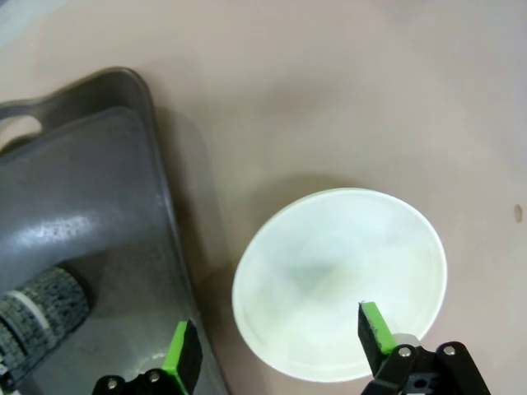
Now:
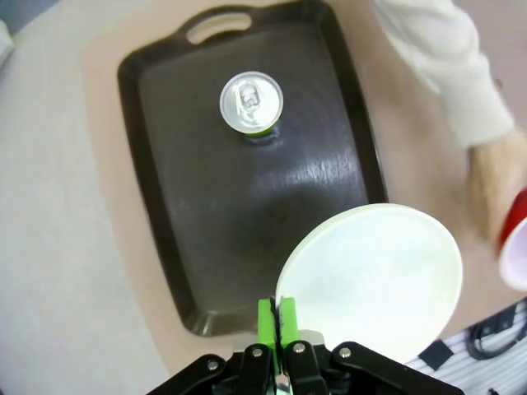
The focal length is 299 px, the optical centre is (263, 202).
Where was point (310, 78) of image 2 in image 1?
[124, 229]
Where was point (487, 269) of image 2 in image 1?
out of view
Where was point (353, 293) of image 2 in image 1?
out of view
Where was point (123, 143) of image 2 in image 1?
out of view
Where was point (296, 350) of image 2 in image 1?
on the gripper
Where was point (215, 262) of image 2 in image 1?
out of view
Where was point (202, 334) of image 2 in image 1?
out of view
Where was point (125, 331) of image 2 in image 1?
out of view
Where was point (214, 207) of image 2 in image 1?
[51, 363]
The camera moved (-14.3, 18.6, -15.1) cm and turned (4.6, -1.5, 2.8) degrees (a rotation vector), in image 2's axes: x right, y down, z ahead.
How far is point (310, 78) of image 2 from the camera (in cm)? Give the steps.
Same point in image 1: (124, 229)
Lens distortion: too large to triangulate
Depth by eye ≈ 33.6 cm
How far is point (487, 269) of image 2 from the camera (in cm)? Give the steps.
Same point in image 1: out of view, so can't triangulate
Depth by eye ≈ 34.7 cm
